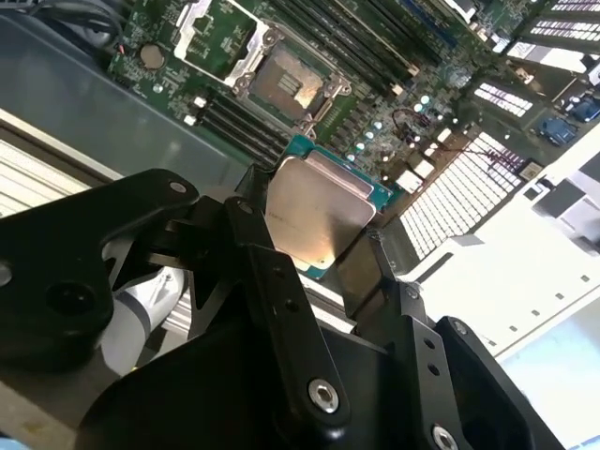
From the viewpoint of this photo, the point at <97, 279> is seven centimetres away.
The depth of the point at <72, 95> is thirty-five centimetres.
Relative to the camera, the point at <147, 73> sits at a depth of thirty-four centimetres.
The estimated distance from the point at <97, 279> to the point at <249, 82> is thirty-one centimetres.
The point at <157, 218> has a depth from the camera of nine centimetres.
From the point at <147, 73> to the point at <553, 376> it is two hundred forty-four centimetres.
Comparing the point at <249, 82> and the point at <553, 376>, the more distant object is the point at <553, 376>.
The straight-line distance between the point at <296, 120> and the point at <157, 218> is twenty-nine centimetres.
